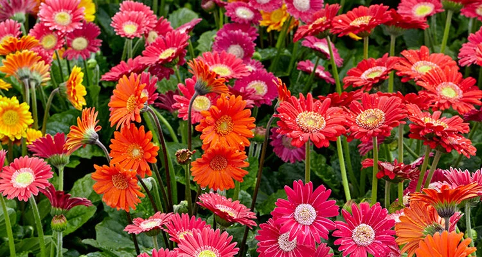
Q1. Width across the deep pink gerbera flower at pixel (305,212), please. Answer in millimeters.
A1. 79 mm

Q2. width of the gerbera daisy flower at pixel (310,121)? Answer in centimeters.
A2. 9.2 cm

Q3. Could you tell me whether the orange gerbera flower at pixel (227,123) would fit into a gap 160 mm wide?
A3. yep

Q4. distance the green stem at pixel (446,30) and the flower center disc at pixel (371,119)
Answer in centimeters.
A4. 54.7 cm

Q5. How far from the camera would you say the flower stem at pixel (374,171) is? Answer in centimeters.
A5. 131.0 cm

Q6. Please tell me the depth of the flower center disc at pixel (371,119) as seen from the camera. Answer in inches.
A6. 49.0 in

